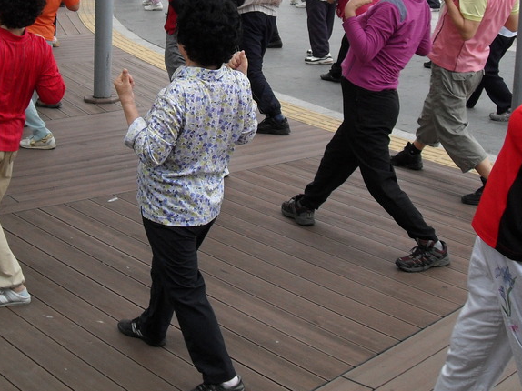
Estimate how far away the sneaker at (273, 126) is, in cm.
775.0
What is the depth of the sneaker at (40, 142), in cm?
724.0
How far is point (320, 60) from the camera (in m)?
10.450
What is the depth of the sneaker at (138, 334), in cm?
436.0
